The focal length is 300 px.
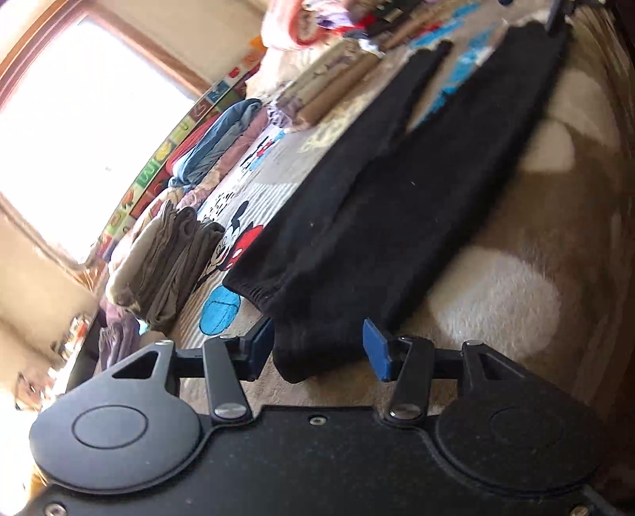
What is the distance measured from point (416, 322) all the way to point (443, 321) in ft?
0.053

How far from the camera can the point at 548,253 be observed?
0.378ft

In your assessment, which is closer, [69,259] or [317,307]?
[317,307]

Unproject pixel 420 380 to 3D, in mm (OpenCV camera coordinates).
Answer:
(28, 34, 72)

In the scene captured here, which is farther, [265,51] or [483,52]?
[265,51]

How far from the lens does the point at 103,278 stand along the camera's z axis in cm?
147.6

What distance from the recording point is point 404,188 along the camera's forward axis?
209mm

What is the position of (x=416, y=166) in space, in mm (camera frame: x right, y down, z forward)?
(76, -69, 214)

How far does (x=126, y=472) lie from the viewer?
3.5cm

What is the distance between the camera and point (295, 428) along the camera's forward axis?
5.5cm

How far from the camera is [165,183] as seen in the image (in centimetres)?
157.8

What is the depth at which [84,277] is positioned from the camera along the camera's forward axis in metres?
1.416

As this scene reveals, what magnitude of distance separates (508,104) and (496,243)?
0.420 ft

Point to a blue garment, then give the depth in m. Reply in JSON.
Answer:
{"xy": [218, 134], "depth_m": 1.288}

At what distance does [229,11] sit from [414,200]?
7.387 ft

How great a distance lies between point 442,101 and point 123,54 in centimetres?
218.5

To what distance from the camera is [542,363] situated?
9.2 cm
